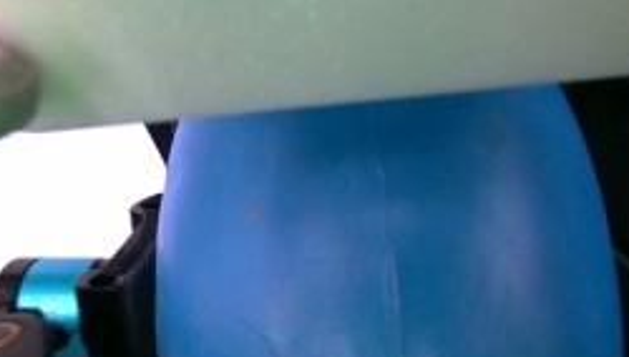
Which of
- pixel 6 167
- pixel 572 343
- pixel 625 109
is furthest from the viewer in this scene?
pixel 625 109

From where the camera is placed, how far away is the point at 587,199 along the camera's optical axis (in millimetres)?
75

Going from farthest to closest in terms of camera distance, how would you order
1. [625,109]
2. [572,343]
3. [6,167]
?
[625,109], [6,167], [572,343]

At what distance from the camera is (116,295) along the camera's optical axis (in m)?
0.078

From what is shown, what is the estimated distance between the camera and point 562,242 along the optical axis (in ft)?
0.229

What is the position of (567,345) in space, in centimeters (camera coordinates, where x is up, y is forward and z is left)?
(-2.1, 6.6, -3.1)

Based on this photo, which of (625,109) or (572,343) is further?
(625,109)

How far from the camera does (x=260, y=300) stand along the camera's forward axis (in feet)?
0.221

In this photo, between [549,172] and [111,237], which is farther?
[111,237]

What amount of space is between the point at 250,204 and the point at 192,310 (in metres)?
0.016

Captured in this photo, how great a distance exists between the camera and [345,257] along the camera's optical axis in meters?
0.067

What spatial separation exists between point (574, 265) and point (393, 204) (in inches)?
0.98

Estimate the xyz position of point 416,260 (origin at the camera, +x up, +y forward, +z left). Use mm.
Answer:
(-10, 67, -13)

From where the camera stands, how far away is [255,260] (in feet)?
0.227

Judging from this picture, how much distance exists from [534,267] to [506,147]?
1.6 cm

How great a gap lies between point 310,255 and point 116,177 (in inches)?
8.65

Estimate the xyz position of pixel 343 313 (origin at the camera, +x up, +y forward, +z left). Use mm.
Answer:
(-16, 65, -4)

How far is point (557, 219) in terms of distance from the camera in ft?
0.231

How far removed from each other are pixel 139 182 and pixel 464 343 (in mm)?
227

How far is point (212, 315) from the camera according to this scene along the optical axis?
69mm

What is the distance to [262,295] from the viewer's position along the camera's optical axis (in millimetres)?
67

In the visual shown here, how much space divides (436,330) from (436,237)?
1.1 centimetres
